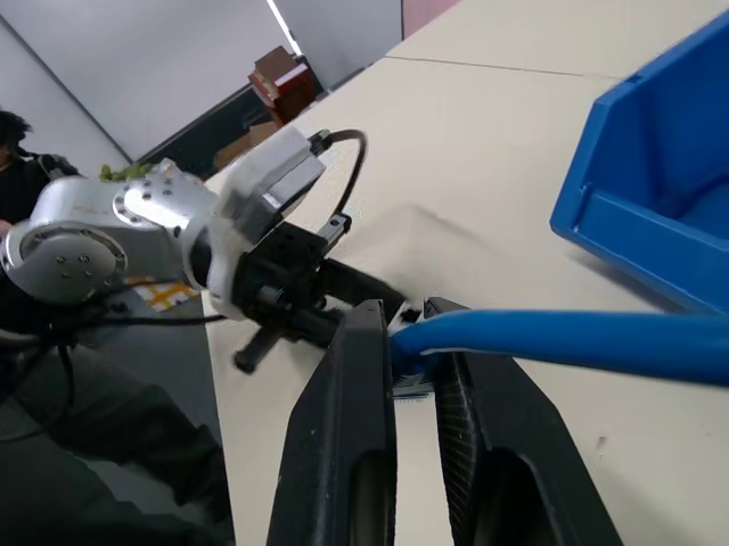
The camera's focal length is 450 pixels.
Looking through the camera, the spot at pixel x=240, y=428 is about 0.284m away.
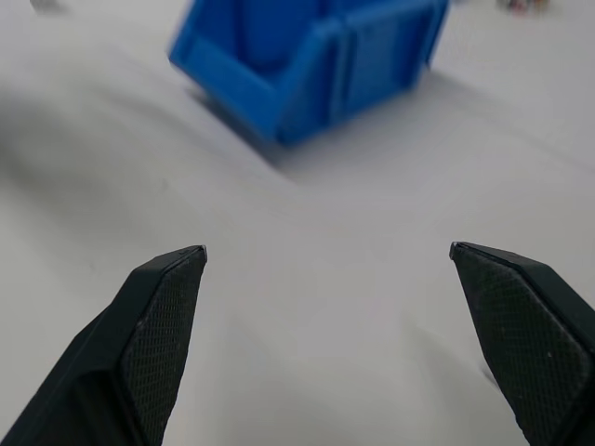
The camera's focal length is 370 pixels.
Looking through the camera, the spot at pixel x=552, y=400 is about 0.063m away.
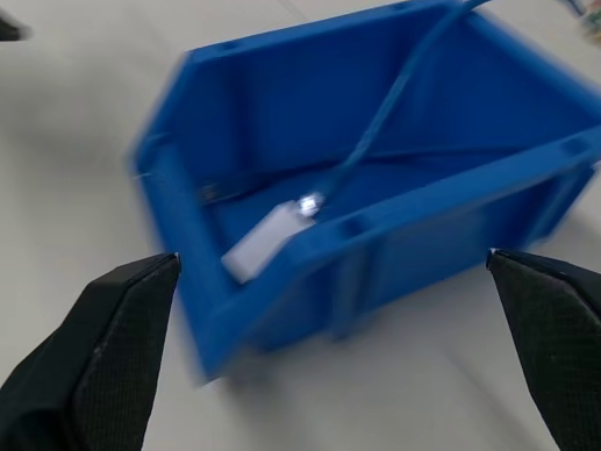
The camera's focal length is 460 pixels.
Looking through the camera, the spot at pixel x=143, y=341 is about 0.078m away.
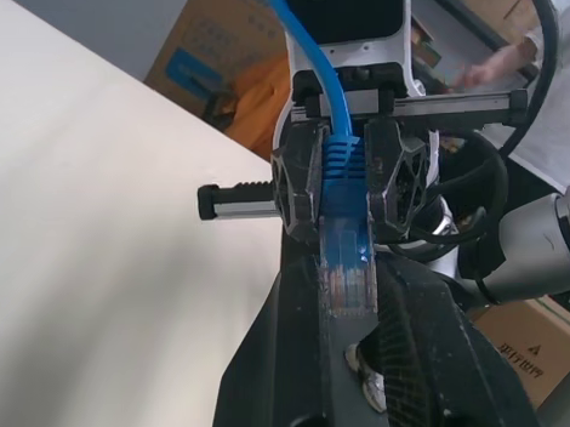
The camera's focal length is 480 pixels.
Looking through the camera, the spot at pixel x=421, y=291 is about 0.075m away.
